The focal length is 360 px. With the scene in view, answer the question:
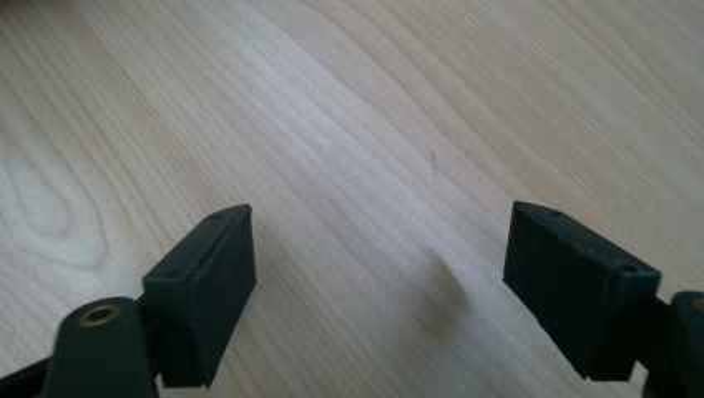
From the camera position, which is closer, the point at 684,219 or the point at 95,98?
the point at 95,98

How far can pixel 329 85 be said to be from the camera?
5.30 inches

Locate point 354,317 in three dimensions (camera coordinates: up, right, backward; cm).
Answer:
(-3.5, 0.1, -10.7)

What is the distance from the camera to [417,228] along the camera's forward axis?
0.12 metres

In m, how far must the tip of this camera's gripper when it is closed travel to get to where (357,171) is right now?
0.02

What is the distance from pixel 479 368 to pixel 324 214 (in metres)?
0.07

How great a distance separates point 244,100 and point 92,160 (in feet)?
0.16

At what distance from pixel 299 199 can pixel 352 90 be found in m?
0.05

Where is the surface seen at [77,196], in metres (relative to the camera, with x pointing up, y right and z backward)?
(0.001, -0.079, -0.104)

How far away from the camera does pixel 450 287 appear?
116 millimetres

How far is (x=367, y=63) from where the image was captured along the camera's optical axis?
14.2cm

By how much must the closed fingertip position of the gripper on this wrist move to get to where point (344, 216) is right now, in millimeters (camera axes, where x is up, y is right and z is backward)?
(1, -11, -5)

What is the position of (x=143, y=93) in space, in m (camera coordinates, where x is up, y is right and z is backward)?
(0.035, -0.069, -0.119)

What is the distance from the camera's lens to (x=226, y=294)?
0.07m

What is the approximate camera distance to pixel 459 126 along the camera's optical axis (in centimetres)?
13.9

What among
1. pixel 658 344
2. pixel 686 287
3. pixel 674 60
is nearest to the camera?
pixel 658 344

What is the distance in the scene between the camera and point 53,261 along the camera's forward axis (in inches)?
3.80

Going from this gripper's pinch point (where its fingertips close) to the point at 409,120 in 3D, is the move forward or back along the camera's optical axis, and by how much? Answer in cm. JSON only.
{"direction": "forward", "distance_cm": 2.4}

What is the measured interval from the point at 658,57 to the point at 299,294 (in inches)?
8.23

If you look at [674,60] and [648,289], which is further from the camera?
[674,60]

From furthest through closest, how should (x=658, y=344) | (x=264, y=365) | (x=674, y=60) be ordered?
(x=674, y=60), (x=264, y=365), (x=658, y=344)

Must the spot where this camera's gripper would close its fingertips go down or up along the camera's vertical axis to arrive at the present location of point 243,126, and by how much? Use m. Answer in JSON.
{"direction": "up", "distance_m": 0.031}

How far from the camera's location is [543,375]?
111 mm

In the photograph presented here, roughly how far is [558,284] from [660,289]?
0.09 metres

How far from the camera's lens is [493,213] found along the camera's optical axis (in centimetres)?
12.9

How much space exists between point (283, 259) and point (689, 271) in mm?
152

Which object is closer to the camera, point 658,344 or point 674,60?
point 658,344
